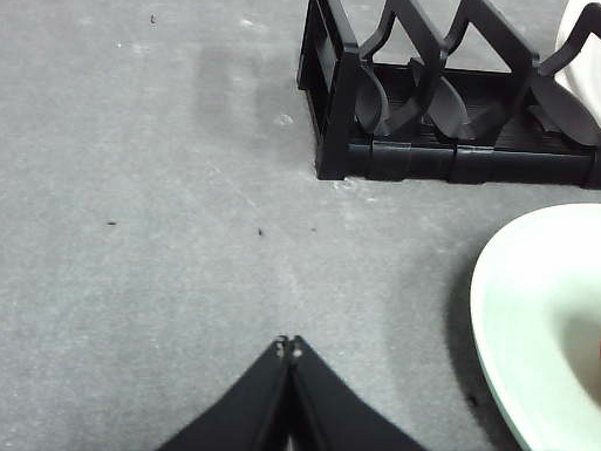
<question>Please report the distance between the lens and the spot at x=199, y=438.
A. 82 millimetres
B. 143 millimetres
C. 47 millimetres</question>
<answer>A. 82 millimetres</answer>
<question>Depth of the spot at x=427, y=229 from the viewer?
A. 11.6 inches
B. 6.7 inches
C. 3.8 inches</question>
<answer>A. 11.6 inches</answer>
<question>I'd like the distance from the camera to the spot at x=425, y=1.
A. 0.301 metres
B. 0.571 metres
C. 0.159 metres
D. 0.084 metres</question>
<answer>B. 0.571 metres</answer>
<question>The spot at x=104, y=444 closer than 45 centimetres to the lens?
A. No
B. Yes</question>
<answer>B. Yes</answer>
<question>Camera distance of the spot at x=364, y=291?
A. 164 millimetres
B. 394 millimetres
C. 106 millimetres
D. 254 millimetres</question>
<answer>D. 254 millimetres</answer>
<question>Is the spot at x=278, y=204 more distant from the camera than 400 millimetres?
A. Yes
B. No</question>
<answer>B. No</answer>
